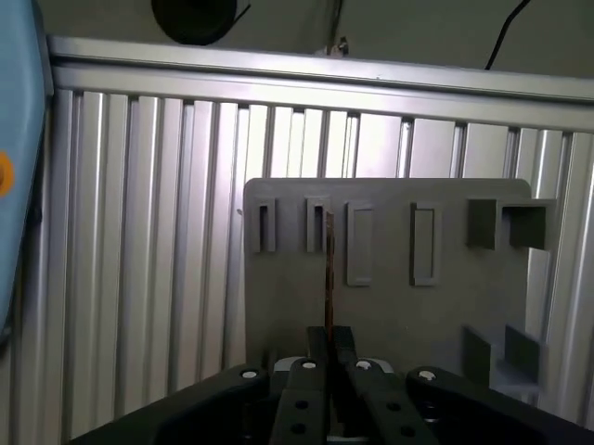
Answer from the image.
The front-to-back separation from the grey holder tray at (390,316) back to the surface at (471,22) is 78.4 cm.
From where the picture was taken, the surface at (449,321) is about 26.7 cm away.
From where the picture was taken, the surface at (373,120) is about 26.4 cm away.
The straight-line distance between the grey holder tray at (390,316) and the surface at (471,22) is 111.1 cm.
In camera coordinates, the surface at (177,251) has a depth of 27.1 cm.
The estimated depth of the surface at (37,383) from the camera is 27.5 cm.
